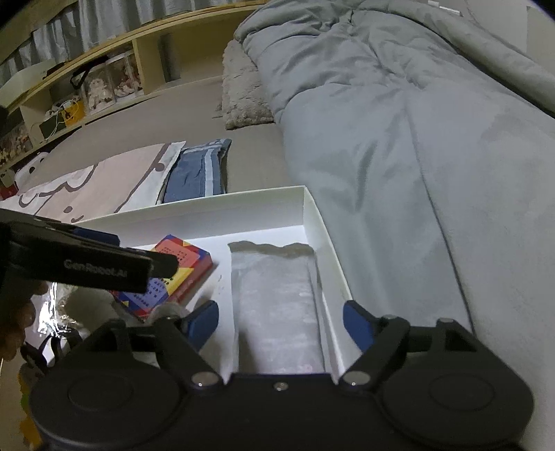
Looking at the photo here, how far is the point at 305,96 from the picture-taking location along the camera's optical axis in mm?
329

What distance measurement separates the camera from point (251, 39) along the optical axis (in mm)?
450

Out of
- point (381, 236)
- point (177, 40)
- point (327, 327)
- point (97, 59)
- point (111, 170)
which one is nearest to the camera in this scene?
point (381, 236)

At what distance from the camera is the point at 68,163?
518 millimetres

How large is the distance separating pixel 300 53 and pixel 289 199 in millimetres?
304

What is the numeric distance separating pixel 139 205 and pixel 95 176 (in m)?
0.202

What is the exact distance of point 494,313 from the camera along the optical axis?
8.8cm

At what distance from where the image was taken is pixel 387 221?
0.173m

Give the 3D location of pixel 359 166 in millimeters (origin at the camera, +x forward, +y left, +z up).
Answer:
(203, -63, 62)

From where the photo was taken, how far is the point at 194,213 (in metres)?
0.250

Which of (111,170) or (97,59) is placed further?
(97,59)

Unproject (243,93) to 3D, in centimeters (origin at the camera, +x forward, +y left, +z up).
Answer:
(50.5, 9.0, 32.8)

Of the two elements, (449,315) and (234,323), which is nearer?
(449,315)

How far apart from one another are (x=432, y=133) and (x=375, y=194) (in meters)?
0.069

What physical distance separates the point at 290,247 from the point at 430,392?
187mm

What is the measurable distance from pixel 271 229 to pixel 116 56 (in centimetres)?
104.6

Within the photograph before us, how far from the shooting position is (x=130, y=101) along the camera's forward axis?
77.3 centimetres

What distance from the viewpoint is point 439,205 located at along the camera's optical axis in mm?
139

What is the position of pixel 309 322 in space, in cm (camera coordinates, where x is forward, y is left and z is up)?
(17.7, -1.8, -5.8)

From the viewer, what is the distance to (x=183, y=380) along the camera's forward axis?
0.053m

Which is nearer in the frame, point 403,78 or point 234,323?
point 234,323

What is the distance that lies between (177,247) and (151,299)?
62 mm

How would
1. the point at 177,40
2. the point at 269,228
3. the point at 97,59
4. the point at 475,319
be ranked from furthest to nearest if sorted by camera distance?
1. the point at 177,40
2. the point at 97,59
3. the point at 269,228
4. the point at 475,319
